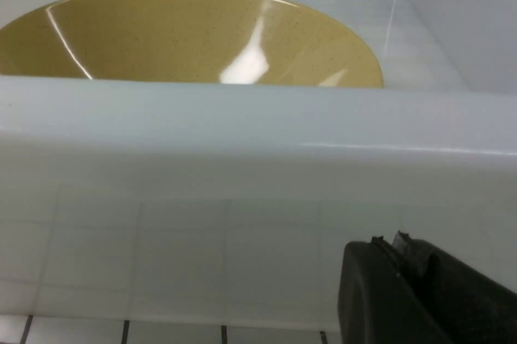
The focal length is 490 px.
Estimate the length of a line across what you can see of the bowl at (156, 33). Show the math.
Physical size ~ 21.6 cm
Edges: (2, 28), (360, 38)
Size in the image = sqrt((360 - 2)**2 + (38 - 28)**2) = 358 px
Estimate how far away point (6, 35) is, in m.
0.293
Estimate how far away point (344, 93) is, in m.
0.131
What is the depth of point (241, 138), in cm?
11.6
